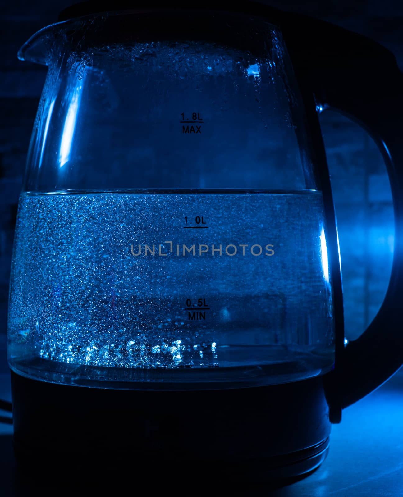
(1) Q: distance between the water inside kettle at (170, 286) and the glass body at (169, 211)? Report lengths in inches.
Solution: Roughly 1.3 inches
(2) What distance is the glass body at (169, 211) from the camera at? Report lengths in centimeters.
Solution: Roughly 39.9 centimeters
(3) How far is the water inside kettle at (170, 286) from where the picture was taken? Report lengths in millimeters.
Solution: Roughly 396 millimeters
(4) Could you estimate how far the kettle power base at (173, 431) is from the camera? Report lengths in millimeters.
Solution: Roughly 388 millimeters
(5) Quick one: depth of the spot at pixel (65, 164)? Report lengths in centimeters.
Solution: Roughly 43.0 centimeters
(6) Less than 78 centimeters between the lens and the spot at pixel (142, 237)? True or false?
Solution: True
